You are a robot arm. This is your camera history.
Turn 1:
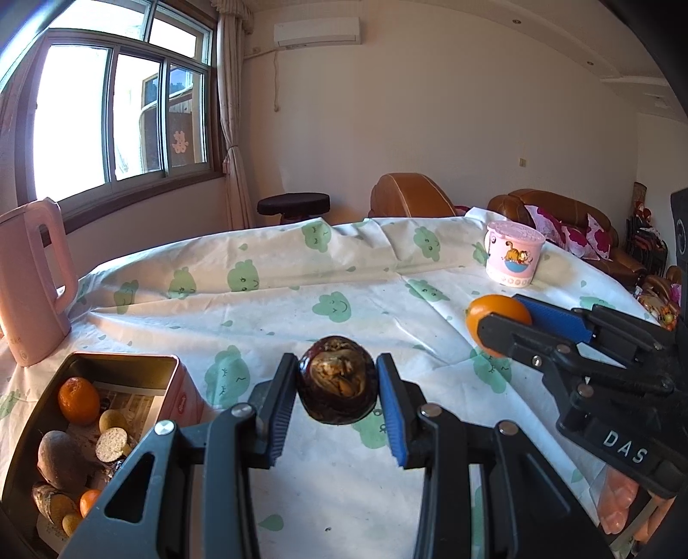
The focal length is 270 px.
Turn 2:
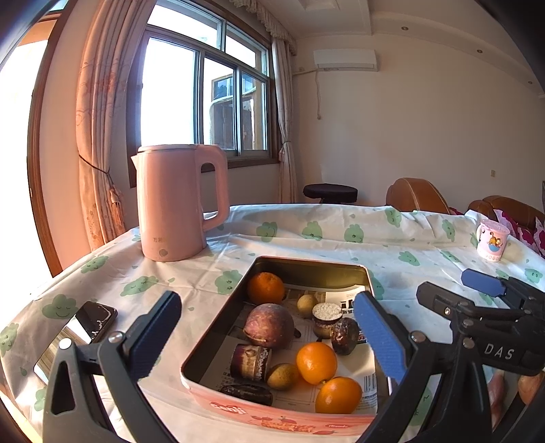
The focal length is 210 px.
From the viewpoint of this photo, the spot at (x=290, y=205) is 0.5 m away.
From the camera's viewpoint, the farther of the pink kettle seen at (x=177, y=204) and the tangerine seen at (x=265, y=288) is the pink kettle.
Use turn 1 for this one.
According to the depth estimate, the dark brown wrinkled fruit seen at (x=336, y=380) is 0.1 m from the camera.
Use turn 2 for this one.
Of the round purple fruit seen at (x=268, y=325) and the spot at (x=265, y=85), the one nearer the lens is the round purple fruit seen at (x=268, y=325).
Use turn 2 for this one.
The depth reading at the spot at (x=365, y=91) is 1.9 m.
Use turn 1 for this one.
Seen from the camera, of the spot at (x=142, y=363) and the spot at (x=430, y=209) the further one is the spot at (x=430, y=209).
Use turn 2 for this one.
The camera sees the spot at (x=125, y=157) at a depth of 0.8 m.
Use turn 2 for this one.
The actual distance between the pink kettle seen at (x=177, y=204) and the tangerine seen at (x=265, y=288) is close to 0.2 m.
